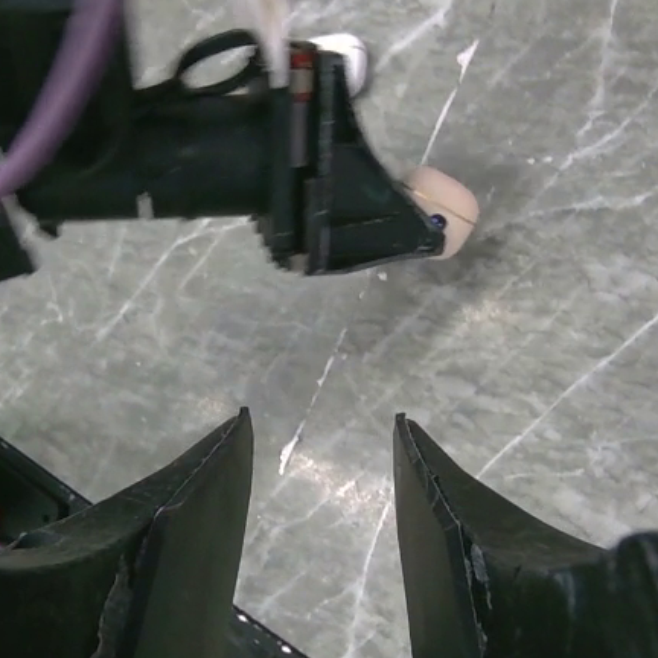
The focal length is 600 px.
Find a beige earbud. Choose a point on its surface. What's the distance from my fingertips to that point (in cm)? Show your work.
Where the fingertips would meet: pixel (320, 430), depth ~ 14.9 cm
Beige earbud: pixel (437, 192), depth ~ 32.6 cm
Forward = object depth - fingertip depth = 32.6 - 14.9 = 17.7 cm
Right of the fingertips ~ 5.8 cm
Down from the fingertips ~ -10.7 cm
Distance = sqrt(forward**2 + right**2 + down**2) = sqrt(17.7**2 + 5.8**2 + (-10.7)**2) = 21.5 cm
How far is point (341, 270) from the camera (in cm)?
30.9
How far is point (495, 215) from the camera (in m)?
0.391
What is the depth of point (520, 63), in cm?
39.7
